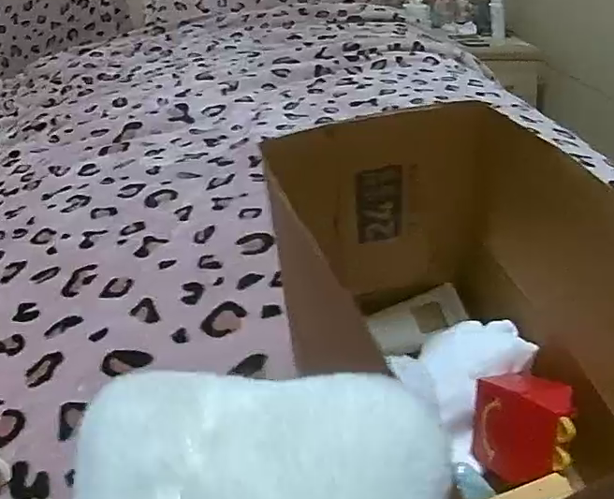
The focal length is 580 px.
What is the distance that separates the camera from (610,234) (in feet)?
0.862

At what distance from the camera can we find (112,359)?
1.362 feet

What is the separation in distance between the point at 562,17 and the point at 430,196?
1.478 m

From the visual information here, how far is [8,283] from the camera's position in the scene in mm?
530

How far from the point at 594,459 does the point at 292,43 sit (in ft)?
3.829

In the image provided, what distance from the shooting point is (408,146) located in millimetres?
332

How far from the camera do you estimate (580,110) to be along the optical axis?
4.982 ft

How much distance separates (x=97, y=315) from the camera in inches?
18.33

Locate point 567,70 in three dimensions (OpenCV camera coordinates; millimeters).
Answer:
(777, -562, 1533)

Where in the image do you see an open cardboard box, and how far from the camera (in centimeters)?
[607,260], 26.7 centimeters

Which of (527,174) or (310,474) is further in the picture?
(527,174)

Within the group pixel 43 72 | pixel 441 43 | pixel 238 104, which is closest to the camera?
pixel 238 104

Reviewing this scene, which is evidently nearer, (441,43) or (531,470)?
(531,470)

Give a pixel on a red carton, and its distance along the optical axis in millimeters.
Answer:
[518,424], 287 millimeters

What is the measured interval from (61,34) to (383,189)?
5.183 feet

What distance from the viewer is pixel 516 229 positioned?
338 mm

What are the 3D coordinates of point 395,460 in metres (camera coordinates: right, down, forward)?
(0.014, 0.031, 0.081)

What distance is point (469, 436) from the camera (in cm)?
31.8
